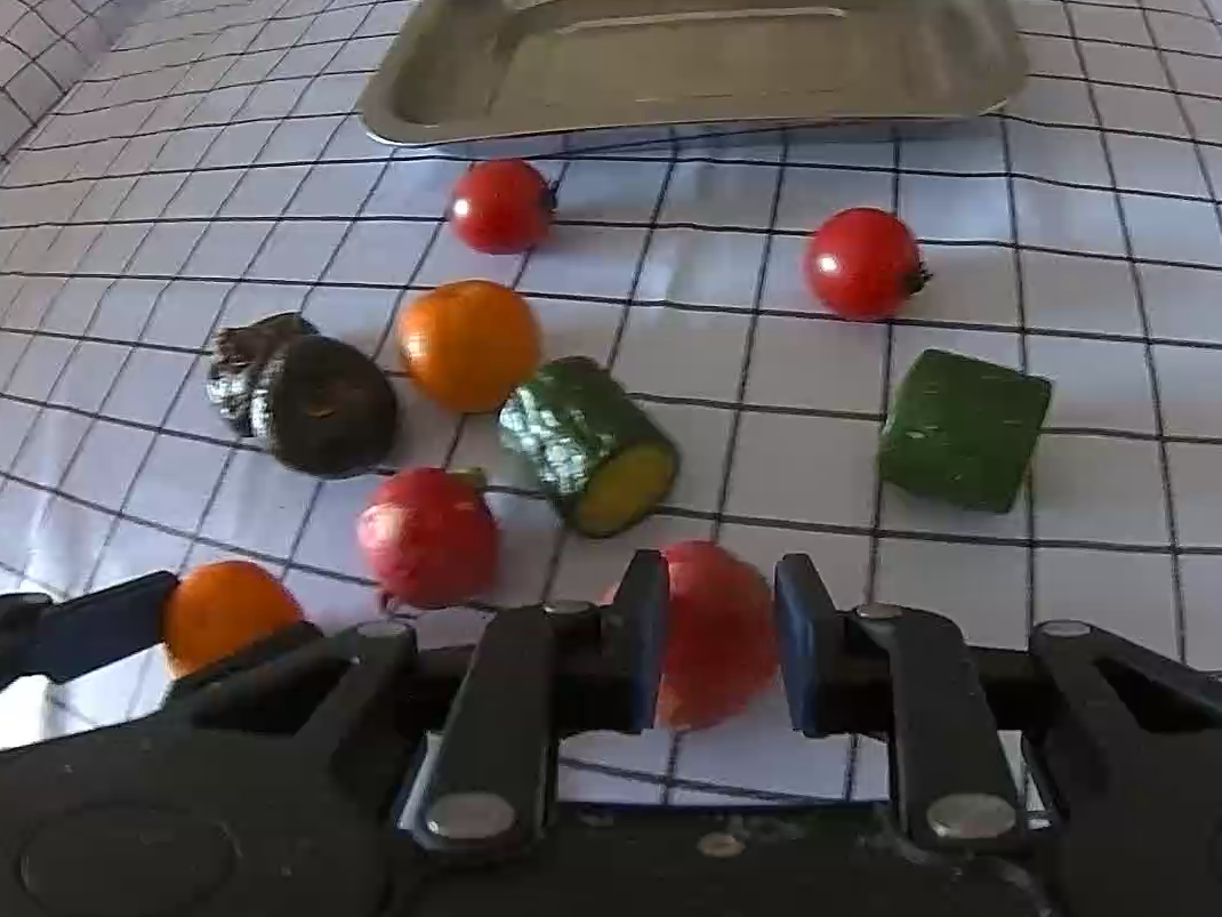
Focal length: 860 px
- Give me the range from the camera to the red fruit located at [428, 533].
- 19.2 cm
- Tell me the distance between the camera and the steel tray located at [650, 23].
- 37.7 cm
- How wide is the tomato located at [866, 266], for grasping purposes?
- 3.3 cm
